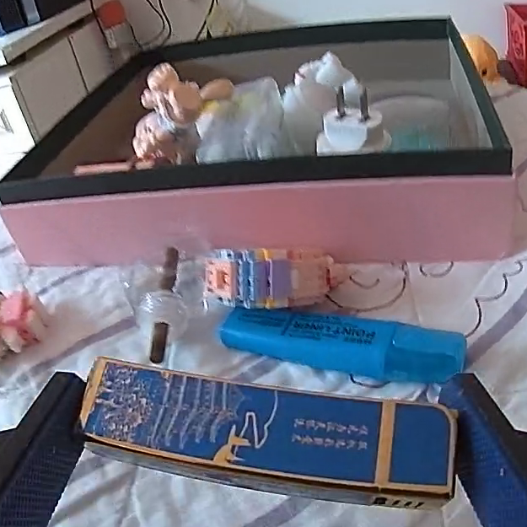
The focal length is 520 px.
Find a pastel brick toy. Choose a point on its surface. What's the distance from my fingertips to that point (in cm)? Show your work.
Where the fingertips would meet: at (264, 388), depth ~ 12.9 cm
Pastel brick toy: at (263, 276), depth ~ 20.8 cm
Ahead = object depth - fingertip depth = 20.8 - 12.9 = 7.9 cm
Right of the fingertips ~ 0.0 cm
Down from the fingertips ~ -2.4 cm
Distance = sqrt(ahead**2 + right**2 + down**2) = sqrt(7.9**2 + 0.0**2 + (-2.4)**2) = 8.3 cm
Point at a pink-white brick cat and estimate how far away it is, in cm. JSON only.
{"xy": [2, 326], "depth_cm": 23.6}
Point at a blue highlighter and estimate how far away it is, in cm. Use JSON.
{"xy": [339, 339], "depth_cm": 19.8}
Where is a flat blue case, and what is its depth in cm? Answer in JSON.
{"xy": [271, 432], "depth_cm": 9.7}
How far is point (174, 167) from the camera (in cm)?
24.2
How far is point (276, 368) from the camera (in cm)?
21.0
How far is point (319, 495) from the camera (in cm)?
9.4
